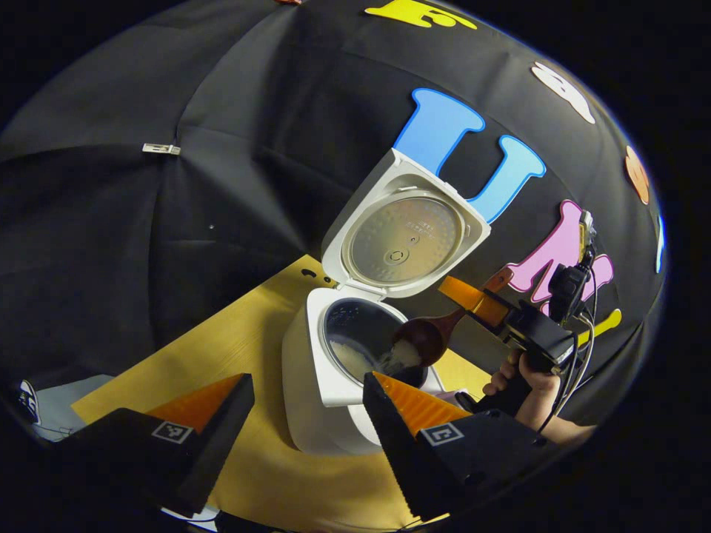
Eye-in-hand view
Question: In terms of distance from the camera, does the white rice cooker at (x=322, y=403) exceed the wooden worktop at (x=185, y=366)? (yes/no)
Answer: no

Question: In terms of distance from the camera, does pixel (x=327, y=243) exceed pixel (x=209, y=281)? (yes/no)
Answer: no

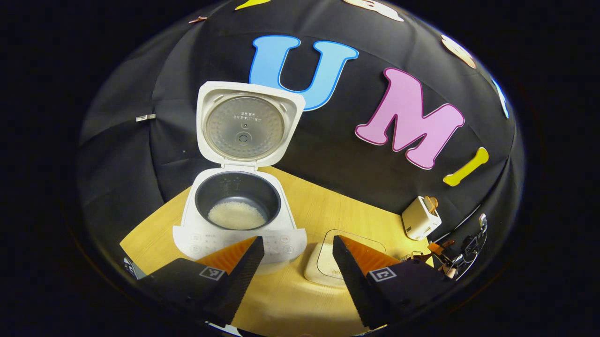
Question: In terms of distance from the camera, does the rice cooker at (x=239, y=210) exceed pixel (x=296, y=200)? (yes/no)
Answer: no

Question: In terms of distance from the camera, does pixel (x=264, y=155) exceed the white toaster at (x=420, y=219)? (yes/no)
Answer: no

